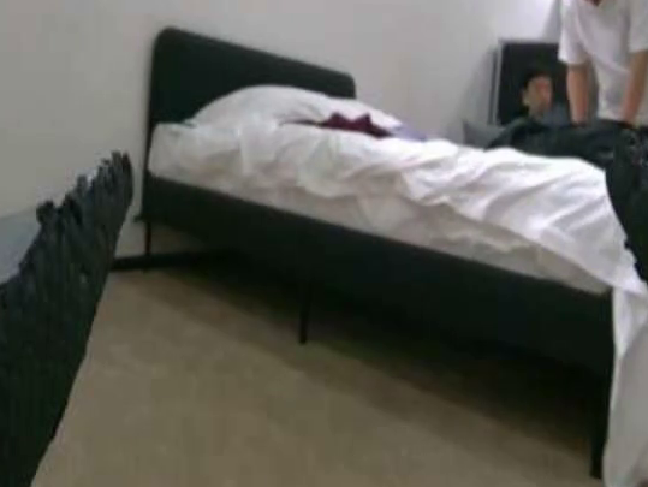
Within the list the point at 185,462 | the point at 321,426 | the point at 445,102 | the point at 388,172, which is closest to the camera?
the point at 185,462

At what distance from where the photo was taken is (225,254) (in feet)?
10.34

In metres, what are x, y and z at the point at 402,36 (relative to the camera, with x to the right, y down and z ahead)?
(0.571, -1.140, 4.202)

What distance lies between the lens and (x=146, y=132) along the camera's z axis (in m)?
2.64

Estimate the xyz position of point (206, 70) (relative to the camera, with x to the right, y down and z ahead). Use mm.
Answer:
(-570, -633, 2795)

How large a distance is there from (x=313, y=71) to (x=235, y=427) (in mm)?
2274

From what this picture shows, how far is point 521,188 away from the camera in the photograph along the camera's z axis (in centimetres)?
155.5

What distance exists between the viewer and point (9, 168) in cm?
219.6

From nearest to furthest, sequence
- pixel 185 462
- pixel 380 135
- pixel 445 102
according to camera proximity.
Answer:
pixel 185 462 → pixel 380 135 → pixel 445 102

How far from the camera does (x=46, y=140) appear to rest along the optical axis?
2.29 meters

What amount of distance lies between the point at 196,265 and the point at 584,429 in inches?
73.32

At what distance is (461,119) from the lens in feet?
16.73

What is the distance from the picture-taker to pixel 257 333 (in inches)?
82.40

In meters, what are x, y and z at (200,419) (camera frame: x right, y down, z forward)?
(-0.304, 0.320, 1.471)

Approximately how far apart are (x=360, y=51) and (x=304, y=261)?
2.02m

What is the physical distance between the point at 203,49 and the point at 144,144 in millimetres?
454

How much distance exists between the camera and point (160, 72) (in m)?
2.64

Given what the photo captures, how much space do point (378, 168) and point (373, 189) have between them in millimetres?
51

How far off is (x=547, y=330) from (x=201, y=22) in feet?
6.49

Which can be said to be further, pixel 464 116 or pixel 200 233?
pixel 464 116

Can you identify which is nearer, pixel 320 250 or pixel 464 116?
pixel 320 250

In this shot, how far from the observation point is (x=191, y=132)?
2.50 m

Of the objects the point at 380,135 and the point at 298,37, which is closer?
the point at 380,135
